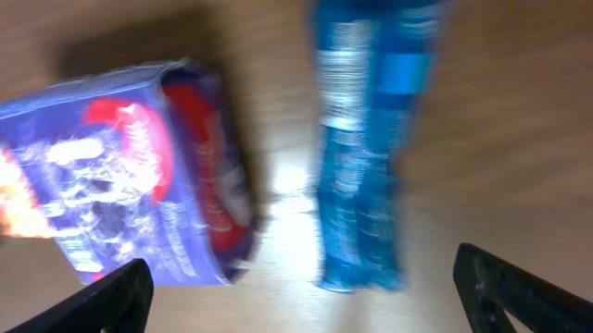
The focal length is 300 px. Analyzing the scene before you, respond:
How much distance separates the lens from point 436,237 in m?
0.193

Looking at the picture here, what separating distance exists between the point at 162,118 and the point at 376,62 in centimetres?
10.0

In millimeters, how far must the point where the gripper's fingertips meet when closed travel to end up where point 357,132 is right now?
76

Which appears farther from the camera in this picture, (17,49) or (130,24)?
(17,49)

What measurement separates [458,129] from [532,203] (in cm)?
6.3

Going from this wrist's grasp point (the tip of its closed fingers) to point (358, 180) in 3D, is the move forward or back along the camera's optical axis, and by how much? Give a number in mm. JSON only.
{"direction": "forward", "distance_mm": 60}

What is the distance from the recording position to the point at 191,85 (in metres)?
0.155

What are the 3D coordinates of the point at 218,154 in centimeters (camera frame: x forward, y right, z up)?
(16.8, -4.2, 0.6)

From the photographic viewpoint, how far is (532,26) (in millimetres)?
138

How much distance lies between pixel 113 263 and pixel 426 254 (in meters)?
0.201

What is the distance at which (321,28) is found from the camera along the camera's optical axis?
0.459ft

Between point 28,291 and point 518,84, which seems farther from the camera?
point 28,291

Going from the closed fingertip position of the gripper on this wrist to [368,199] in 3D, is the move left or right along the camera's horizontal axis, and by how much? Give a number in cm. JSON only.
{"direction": "right", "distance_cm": 4.0}

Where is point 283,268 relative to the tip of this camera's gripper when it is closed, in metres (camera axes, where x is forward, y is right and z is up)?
(0.139, -0.008, -0.046)

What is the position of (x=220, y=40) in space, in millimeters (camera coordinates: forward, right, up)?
(172, -42, 72)

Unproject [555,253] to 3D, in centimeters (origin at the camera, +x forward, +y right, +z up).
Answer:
(18.0, 15.9, -5.4)

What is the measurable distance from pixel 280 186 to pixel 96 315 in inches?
5.53

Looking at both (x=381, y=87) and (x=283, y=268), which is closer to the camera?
(x=381, y=87)

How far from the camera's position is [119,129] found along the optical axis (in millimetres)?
145

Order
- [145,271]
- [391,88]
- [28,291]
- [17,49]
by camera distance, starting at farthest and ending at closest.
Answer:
[28,291] → [17,49] → [391,88] → [145,271]

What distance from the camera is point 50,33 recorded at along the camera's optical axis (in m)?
0.194

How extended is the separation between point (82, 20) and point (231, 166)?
0.429ft

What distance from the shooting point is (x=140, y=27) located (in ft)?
0.587

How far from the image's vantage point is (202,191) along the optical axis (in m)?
0.158

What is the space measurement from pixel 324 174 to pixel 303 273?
10.1 cm

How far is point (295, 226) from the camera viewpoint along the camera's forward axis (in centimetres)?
21.4

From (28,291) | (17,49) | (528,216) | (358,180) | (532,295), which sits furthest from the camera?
(28,291)
